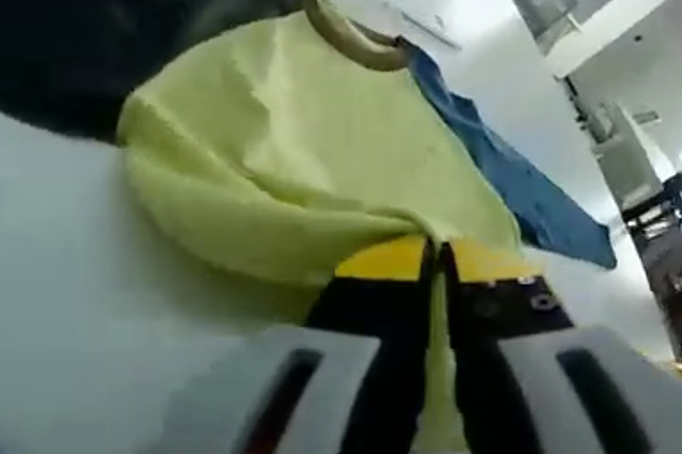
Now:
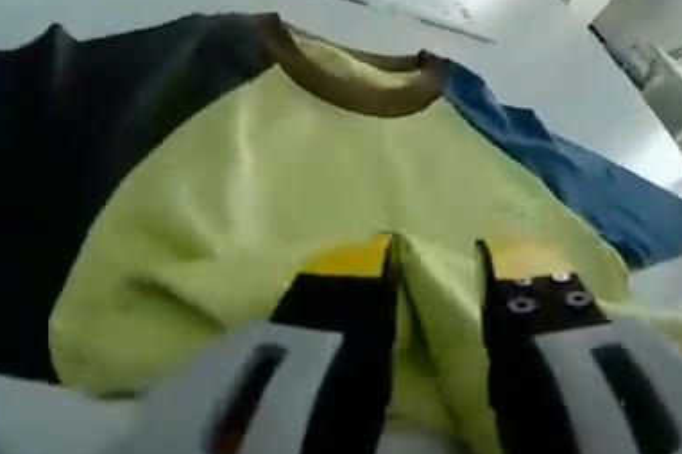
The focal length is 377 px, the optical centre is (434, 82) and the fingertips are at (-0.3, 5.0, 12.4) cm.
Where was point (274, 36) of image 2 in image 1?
out of view
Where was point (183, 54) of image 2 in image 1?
out of view
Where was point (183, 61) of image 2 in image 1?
out of view
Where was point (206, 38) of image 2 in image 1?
out of view
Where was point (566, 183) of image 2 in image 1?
[485, 157]
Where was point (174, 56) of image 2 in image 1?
out of view
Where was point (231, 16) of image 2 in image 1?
out of view
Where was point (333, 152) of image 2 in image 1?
[329, 77]
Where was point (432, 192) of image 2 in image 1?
[385, 122]
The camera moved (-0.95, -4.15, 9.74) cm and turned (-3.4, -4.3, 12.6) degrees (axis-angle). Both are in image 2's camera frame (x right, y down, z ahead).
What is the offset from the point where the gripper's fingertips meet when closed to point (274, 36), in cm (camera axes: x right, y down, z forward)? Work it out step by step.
Match in image 1: out of view, so can't triangulate
Depth ≈ 20.2 cm
Right of the camera ≈ -9.2 cm
Down from the camera ≈ -2.6 cm
From the fingertips = (right, down, depth) − fingertips = (-9.2, -2.6, 20.2) − (-0.3, 5.0, 12.4) = (-8.9, -7.6, 7.8) cm
Is that point where the fingertips would close? no
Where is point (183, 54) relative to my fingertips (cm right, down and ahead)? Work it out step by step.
Match in image 1: out of view, so can't triangulate
Depth ≈ 15.5 cm
Right of the camera ≈ -12.3 cm
Down from the camera ≈ -1.4 cm
From the fingertips = (right, down, depth) − fingertips = (-12.3, -1.4, 15.5) − (-0.3, 5.0, 12.4) = (-12.0, -6.4, 3.1) cm
Is that point where the fingertips would close? no
